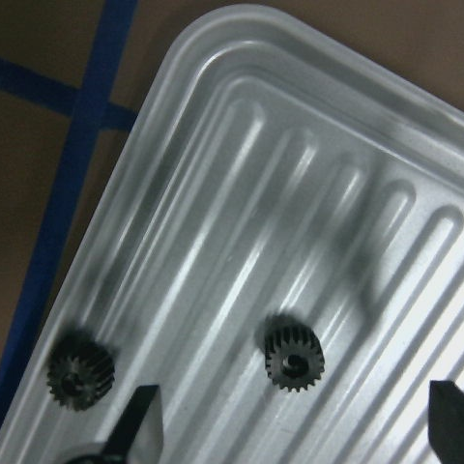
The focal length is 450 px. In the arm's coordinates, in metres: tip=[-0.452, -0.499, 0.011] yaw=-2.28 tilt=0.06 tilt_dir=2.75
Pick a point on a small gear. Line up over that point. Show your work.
Small gear: at (294, 357)
Spot straight below the gripper: (291, 392)
Gap right in the picture ≈ 0.002 m
Gap up in the picture ≈ 0.011 m
Picture right, in the arm's axes = (cos(yaw), sin(yaw)) = (cos(-2.28), sin(-2.28)) = (-0.651, -0.759)
Picture up, in the arm's axes = (-sin(yaw), cos(yaw)) = (0.759, -0.651)
Move = gap right * picture right + gap up * picture up = 0.002 * (-0.651, -0.759) + 0.011 * (0.759, -0.651) = (0.007, -0.009) m
Goal = tip + move = (-0.452, -0.499) + (0.007, -0.009) = (-0.445, -0.508) m
Length of the move = sqrt(0.007^2 + (-0.009)^2) = 0.011 m
Lined up to begin with (within 0.02 m)? 0.011 < 0.02, so yes
